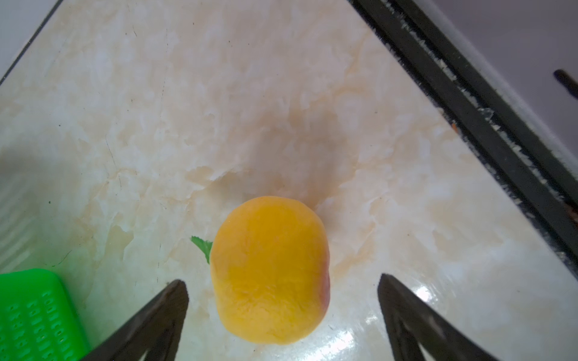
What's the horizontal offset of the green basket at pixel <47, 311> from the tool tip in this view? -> 22.5 centimetres left, more or less.
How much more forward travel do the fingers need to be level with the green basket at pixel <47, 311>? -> About 5.3 centimetres, forward only.
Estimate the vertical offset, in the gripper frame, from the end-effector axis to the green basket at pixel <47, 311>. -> Move 10.7 centimetres down.
